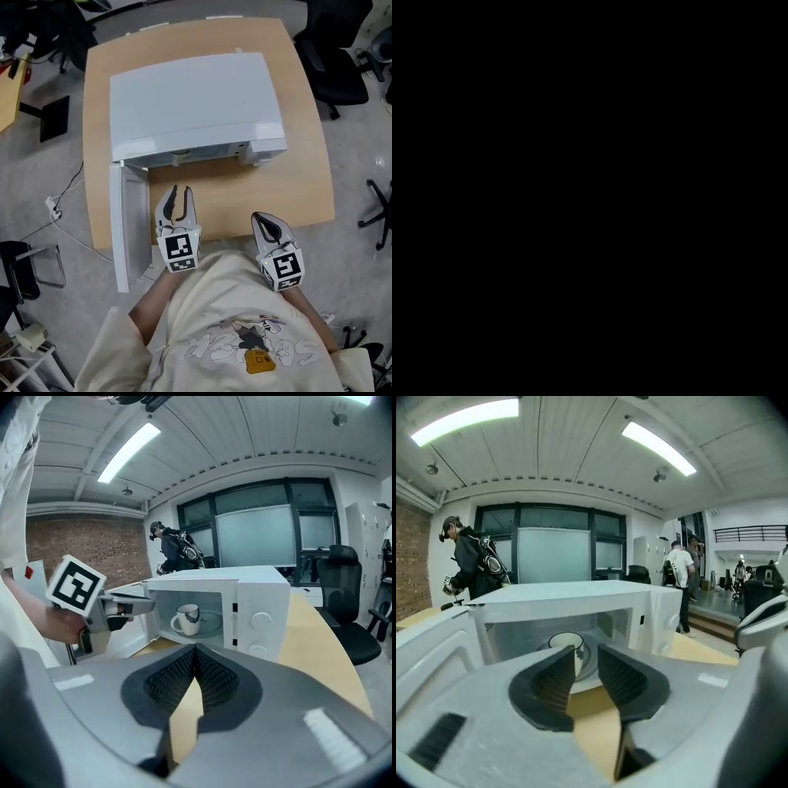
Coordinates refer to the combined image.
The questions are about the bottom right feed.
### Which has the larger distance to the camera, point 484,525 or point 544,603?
Comparing how far point 484,525 and point 544,603 are from the camera, the farther is point 484,525.

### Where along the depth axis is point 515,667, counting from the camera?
Looking through the camera, point 515,667 is about 6 centimetres away.

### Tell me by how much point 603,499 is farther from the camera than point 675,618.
The front-to-back separation from point 675,618 back to point 603,499 is 182 centimetres.

